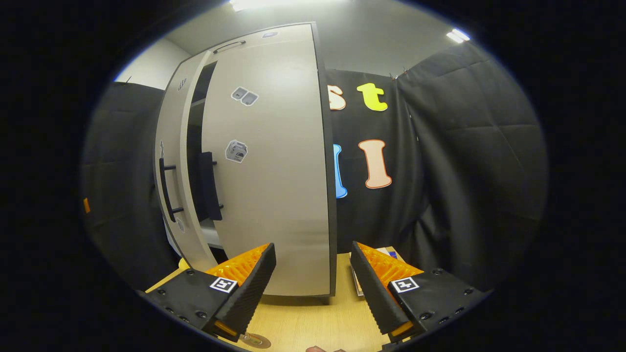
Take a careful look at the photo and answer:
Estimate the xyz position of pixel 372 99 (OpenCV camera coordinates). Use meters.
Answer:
(0.408, -0.626, 0.876)

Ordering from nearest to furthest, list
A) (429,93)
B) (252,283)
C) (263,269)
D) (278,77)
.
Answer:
(252,283)
(263,269)
(278,77)
(429,93)

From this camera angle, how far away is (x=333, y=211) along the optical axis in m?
0.302

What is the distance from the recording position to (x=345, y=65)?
0.865m

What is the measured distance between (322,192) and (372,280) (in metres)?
0.222

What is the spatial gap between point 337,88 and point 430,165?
793 mm

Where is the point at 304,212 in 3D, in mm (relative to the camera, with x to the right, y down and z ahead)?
(-17, 72, 296)

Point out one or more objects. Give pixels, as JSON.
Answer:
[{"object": "round coaster", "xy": [257, 341]}, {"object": "booklet", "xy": [385, 252]}]

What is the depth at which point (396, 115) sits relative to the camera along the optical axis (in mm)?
870

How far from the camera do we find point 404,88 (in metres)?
0.785

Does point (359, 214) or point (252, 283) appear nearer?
point (252, 283)

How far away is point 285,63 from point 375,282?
40.8 cm

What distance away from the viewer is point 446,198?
1.936 feet

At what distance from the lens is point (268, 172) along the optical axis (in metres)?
0.276

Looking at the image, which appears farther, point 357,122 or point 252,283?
point 357,122

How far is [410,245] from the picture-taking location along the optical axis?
0.847m

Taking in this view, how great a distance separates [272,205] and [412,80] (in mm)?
1168

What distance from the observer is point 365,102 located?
87.0 cm
